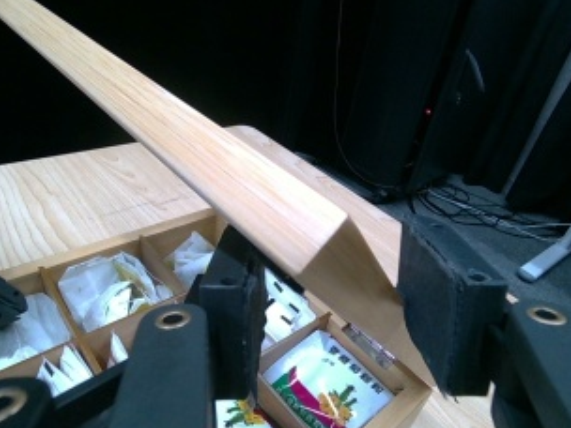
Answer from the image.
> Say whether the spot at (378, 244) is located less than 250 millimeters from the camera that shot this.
No.
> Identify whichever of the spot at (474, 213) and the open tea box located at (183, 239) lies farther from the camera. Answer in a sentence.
Out of the spot at (474, 213) and the open tea box located at (183, 239), the one further from the camera is the spot at (474, 213).
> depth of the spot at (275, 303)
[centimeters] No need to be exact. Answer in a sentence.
The z-distance from the camera to the spot at (275, 303) is 30 centimeters.
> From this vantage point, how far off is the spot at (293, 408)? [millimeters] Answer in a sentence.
The distance from the camera to the spot at (293, 408) is 229 millimeters.
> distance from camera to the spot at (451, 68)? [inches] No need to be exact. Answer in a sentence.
From the lens, the spot at (451, 68) is about 60 inches away.
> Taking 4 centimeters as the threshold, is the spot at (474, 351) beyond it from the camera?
Yes.
